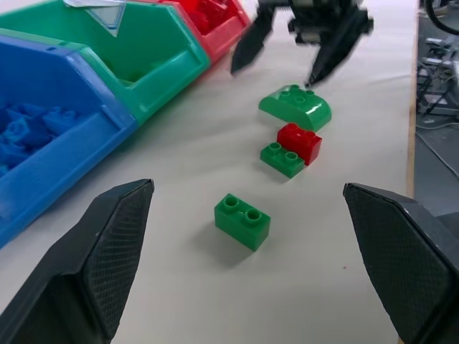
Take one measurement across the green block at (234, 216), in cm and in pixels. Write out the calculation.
Real span: about 3.6 cm
Edge pixels: (216, 206), (266, 236)
Span in the image = sqrt((266 - 216)^2 + (236 - 206)^2) = 58 px
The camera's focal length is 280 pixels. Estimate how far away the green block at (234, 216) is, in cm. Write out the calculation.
Depth = focal length * real span / span in the image = 280 * 3.6 / 58 = 17.4 cm
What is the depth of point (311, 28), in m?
0.250
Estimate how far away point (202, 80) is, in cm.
32.6
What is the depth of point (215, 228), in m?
0.188
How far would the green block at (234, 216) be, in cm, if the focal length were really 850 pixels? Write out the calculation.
Depth = focal length * real span / span in the image = 850 * 3.6 / 58 = 52.8 cm
